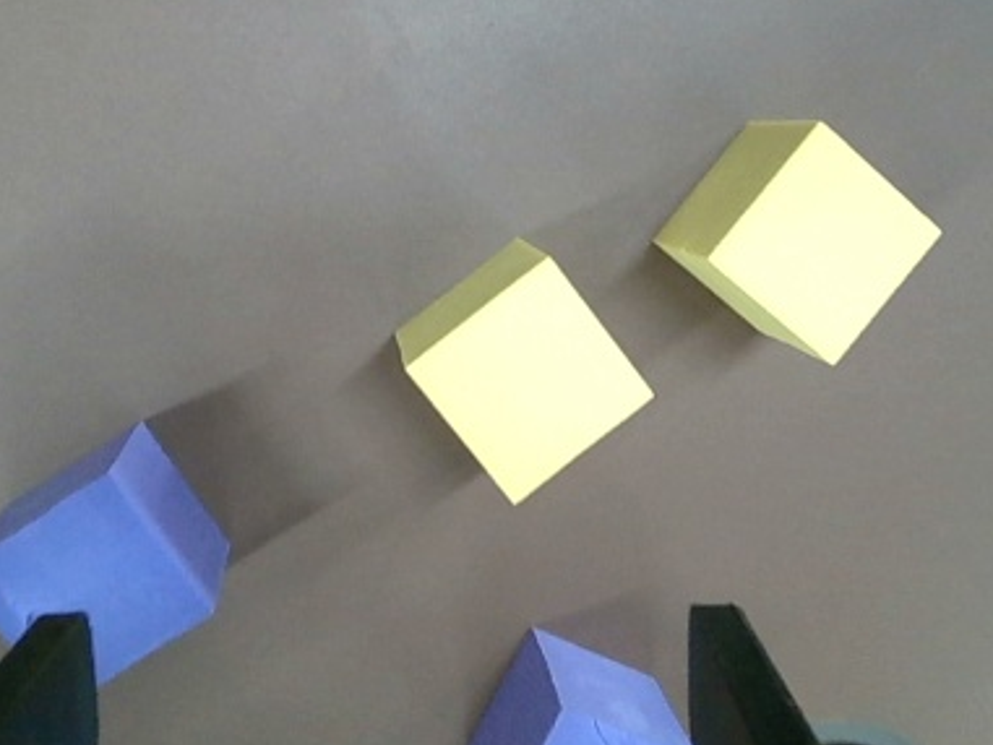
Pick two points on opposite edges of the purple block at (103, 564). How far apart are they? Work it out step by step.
True size ≈ 7.8 cm
Edges: (2, 632), (199, 501)
Size in the image = √((199 - 2)² + (632 - 501)²) = 237 px
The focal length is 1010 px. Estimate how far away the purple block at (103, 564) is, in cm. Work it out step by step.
Distance from the camera = focal length · true size / size in the image = 1010 · 7.8 / 237 = 33.2 cm
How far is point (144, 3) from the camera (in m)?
0.362
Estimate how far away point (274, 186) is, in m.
0.376
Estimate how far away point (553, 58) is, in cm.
38.2
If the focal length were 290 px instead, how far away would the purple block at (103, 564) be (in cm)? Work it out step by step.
Distance from the camera = focal length · true size / size in the image = 290 · 7.8 / 237 = 9.5 cm
